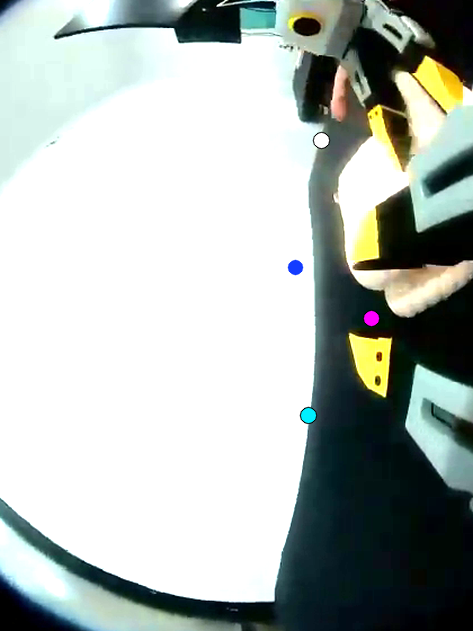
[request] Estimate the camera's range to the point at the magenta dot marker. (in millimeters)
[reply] Approx. 255 mm.
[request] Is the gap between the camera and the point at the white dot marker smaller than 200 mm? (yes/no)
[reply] No.
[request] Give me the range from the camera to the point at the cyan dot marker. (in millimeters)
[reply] Approx. 425 mm.
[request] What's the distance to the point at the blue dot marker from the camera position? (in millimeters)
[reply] Approx. 556 mm.
